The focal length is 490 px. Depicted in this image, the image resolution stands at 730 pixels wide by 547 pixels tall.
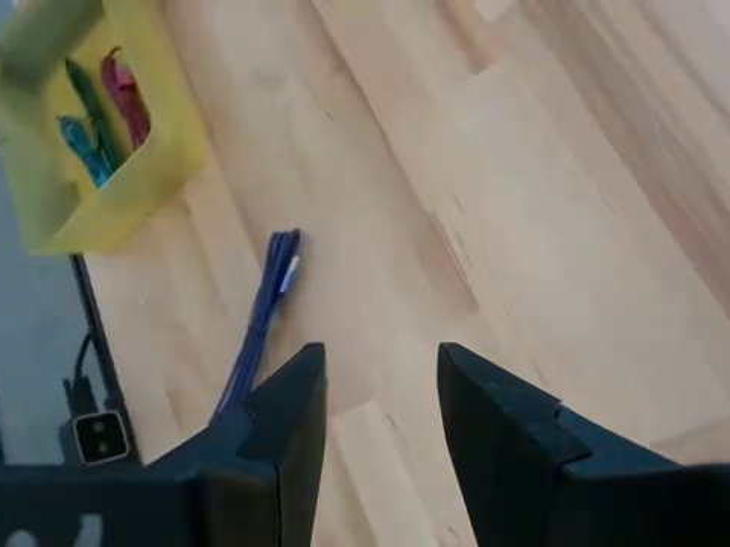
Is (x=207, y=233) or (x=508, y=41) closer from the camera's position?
(x=508, y=41)

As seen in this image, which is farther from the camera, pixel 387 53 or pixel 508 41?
pixel 387 53

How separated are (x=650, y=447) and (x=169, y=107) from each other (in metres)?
0.411

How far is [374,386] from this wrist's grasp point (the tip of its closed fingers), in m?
0.242

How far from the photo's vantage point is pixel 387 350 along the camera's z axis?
0.342 meters

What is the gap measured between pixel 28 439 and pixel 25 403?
0.460ft

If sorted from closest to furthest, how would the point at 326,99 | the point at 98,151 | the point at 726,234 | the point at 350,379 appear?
the point at 726,234 → the point at 350,379 → the point at 326,99 → the point at 98,151

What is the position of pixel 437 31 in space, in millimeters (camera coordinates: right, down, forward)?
(50, -169, 346)

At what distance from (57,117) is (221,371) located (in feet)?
1.177

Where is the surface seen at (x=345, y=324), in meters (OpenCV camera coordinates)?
(-0.014, 0.037, 0.358)

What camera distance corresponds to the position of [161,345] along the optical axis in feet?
1.435

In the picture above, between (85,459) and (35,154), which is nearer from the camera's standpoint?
(85,459)

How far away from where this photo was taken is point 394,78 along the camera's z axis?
1.174 feet

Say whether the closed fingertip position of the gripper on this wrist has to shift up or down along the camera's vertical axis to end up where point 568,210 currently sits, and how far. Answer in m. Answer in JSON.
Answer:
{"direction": "up", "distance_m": 0.057}

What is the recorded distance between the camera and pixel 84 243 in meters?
0.446

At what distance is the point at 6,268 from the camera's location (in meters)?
1.996

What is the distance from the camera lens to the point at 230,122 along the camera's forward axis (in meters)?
0.424

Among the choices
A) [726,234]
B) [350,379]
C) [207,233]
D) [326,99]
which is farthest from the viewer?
[207,233]

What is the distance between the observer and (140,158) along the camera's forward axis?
38.4 centimetres

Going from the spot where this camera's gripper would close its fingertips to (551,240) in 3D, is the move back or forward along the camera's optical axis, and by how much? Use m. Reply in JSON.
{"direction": "forward", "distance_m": 0.194}

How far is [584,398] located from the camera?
0.288 m

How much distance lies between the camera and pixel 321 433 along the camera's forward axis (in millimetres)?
92

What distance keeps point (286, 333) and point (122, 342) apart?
0.191 m

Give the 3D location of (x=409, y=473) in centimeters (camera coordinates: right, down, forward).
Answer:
(3.0, 13.3, 32.8)

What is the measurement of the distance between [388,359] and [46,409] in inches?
76.52

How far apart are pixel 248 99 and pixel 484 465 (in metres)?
0.398

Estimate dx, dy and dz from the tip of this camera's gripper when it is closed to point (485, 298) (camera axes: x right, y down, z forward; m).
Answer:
(0.071, -0.003, 0.207)
